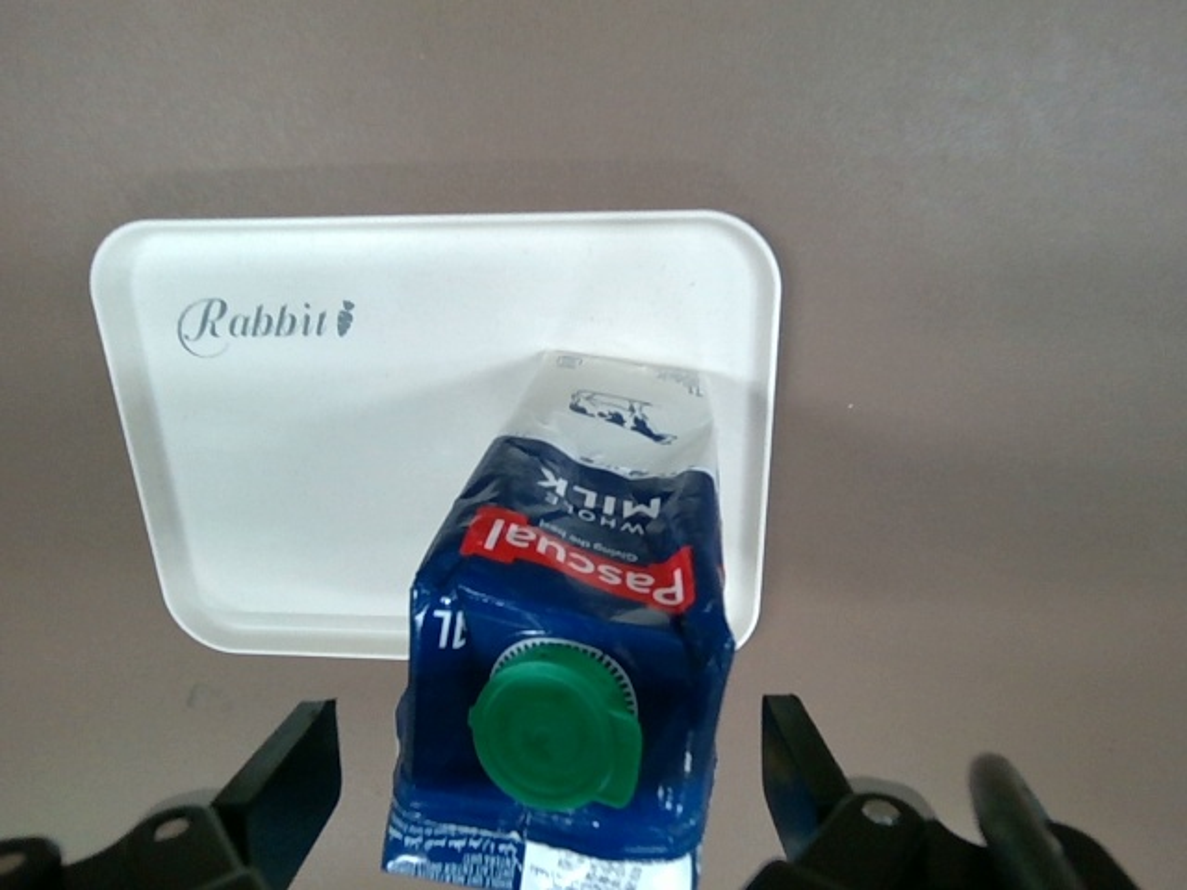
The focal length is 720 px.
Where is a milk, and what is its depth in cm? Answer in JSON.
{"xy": [559, 668], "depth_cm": 13.8}
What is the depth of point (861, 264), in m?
0.302
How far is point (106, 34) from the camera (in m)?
0.291
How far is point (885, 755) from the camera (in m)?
0.383
